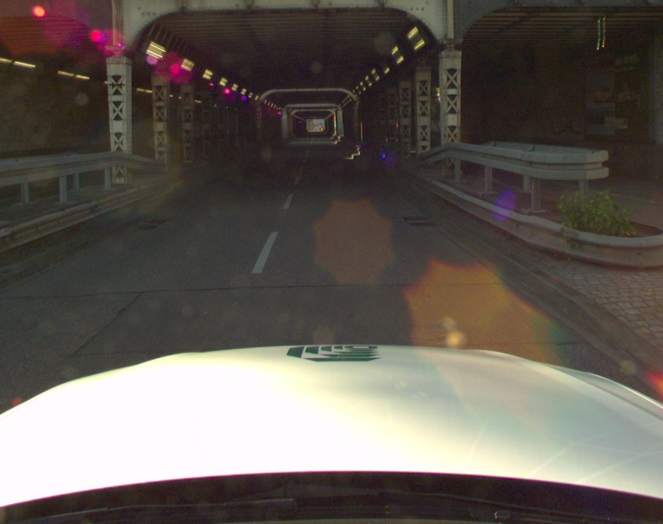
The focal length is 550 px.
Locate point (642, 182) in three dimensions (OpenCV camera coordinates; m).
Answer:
(8.18, -2.07, 14.64)

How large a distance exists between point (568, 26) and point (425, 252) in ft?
36.8

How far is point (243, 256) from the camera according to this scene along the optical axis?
7580mm

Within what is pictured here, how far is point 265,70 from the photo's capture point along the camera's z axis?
25.4 metres

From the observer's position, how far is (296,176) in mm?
21398

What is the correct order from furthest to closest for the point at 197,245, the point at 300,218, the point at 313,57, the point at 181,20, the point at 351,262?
the point at 313,57 → the point at 181,20 → the point at 300,218 → the point at 197,245 → the point at 351,262

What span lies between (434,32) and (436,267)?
25.4 feet

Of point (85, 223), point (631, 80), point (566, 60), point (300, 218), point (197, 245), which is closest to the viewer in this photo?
point (197, 245)

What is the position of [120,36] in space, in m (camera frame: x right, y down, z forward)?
(-4.97, -5.15, 12.14)

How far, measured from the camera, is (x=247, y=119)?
118 feet

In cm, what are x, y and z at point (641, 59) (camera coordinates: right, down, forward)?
(868, -553, 1481)

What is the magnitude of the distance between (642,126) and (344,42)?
30.1 ft

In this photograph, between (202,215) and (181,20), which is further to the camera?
(181,20)

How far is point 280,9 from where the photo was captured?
476 inches

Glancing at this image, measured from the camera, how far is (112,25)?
12049mm

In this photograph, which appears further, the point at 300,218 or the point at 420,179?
the point at 420,179

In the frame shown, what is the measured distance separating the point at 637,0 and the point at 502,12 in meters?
3.08

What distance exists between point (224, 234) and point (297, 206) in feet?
11.3

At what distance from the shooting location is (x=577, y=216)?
20.7 feet

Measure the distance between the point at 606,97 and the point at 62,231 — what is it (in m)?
15.9

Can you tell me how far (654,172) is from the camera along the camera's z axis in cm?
1501

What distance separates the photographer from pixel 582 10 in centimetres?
1268

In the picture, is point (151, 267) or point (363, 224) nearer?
point (151, 267)
